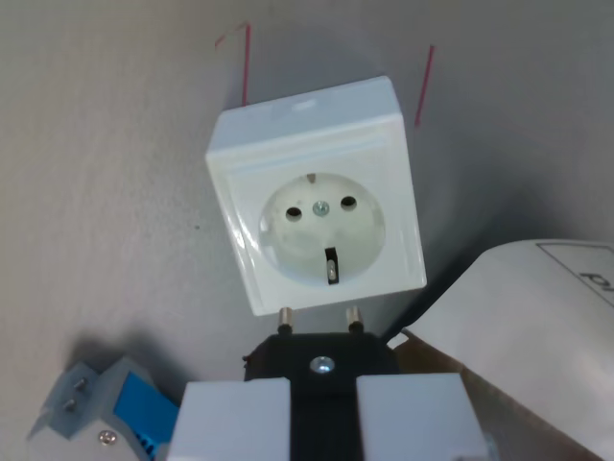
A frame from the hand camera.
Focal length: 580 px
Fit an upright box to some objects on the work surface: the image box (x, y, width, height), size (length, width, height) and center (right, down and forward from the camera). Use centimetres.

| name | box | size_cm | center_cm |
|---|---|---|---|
| white power socket | [206, 77, 220, 238] | [6.0, 5.9, 5.3] | [0.5, -1.4, 20.4] |

